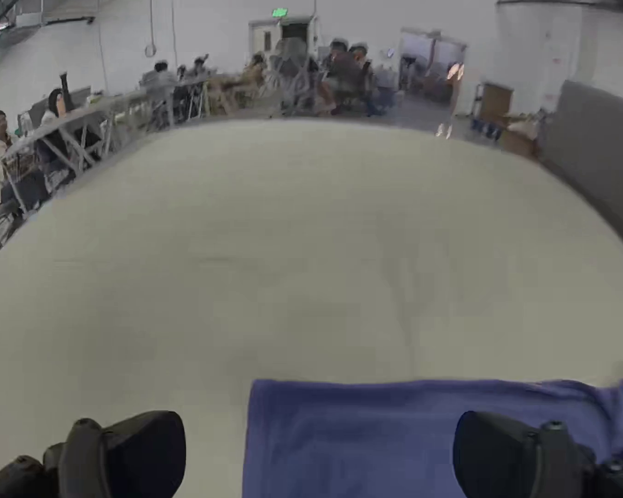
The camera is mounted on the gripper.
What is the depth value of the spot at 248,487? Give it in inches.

Estimated at 5.2 inches.

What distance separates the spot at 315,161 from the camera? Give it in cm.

62.7 centimetres from the camera.

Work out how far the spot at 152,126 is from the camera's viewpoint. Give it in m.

The depth is 4.001 metres.

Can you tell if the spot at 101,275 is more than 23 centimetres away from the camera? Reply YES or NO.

YES

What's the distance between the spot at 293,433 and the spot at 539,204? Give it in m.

Approximately 0.822 metres.

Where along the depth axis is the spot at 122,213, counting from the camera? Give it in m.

0.458 metres.

